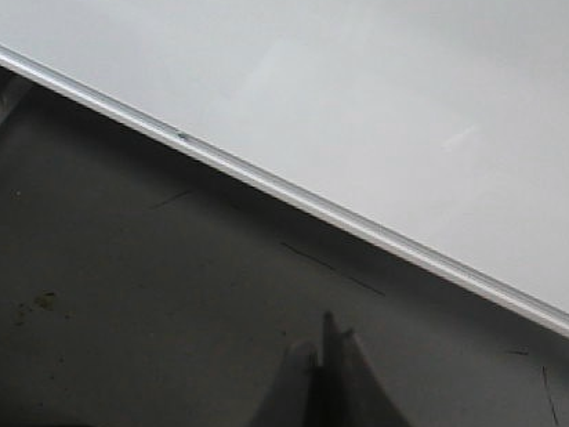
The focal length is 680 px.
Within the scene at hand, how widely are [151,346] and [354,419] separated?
1080mm

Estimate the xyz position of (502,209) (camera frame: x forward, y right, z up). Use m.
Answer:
(0.419, 0.136, 0.003)

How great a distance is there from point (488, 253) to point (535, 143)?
86 mm

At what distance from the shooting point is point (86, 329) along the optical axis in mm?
1140

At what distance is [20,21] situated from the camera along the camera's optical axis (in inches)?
20.54

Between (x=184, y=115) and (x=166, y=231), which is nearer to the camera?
(x=184, y=115)

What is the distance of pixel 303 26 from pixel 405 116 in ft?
0.274

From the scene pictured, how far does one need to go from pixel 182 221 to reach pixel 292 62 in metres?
0.801

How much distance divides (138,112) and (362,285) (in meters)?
0.693

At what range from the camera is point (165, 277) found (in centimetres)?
116.9

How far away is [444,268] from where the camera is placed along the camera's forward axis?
458 millimetres

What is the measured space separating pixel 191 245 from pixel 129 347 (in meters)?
0.197

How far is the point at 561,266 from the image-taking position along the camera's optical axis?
421mm

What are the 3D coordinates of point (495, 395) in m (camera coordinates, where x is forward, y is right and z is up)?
(1.059, 0.330, -0.285)

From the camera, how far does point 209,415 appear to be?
3.519 feet

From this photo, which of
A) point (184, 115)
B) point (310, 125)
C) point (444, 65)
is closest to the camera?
point (444, 65)

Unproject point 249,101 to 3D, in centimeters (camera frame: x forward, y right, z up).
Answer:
(46.5, -2.4, 7.6)

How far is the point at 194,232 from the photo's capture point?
119.6 centimetres

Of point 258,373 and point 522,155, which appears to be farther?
point 258,373

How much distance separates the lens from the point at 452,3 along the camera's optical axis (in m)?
0.367

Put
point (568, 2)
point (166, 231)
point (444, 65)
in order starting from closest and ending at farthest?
point (568, 2) → point (444, 65) → point (166, 231)

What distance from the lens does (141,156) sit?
1257 mm

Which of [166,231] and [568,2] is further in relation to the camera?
[166,231]
